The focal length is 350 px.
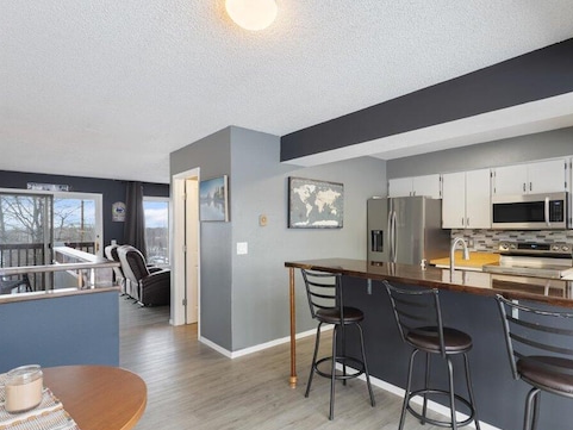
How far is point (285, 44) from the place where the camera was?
201 centimetres

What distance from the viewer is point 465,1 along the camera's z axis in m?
1.56

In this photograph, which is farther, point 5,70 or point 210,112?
point 210,112

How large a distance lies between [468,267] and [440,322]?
260 cm

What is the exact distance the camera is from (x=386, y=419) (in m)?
2.32

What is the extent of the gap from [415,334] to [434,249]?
2.77 m

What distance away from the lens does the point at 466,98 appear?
229 cm

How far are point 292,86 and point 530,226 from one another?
9.90 ft

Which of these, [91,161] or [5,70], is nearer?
[5,70]

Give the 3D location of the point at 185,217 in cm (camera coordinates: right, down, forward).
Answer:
(-135, 4, 492)

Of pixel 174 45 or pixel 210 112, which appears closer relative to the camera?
pixel 174 45

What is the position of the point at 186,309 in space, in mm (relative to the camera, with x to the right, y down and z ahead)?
(-1367, 1321, 4979)

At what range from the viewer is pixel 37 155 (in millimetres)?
5453

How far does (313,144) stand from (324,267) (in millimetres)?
1467

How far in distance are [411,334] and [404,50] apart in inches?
66.6

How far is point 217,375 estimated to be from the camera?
10.4ft

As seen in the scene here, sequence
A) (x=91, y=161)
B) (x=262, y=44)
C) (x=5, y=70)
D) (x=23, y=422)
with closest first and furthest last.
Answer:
(x=23, y=422) < (x=262, y=44) < (x=5, y=70) < (x=91, y=161)

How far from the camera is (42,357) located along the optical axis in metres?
2.53

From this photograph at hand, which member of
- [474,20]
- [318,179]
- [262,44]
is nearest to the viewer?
[474,20]

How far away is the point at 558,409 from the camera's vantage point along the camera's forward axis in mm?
1756

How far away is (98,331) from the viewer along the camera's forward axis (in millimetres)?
2765

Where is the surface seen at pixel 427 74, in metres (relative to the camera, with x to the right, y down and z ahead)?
(0.97, -0.96, 2.32)

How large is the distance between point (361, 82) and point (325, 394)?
241 centimetres
